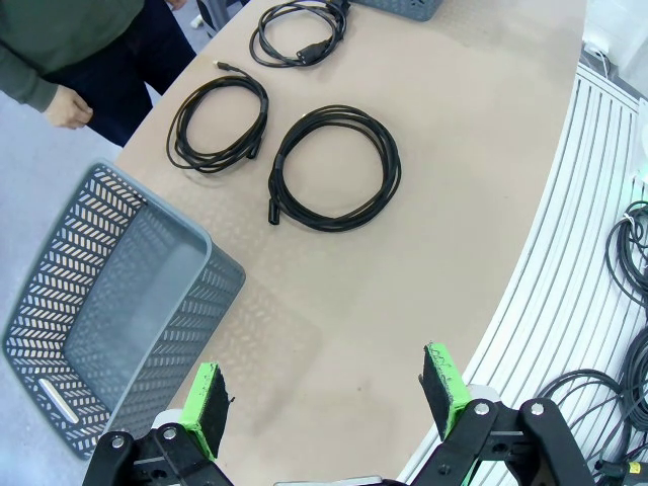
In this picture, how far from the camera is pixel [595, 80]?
Roughly 61 cm from the viewpoint.

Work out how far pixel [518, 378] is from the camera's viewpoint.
Looks like 52 cm.

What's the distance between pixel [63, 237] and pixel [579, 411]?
That's roughly 83 cm.

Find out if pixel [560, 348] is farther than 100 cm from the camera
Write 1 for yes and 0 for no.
0

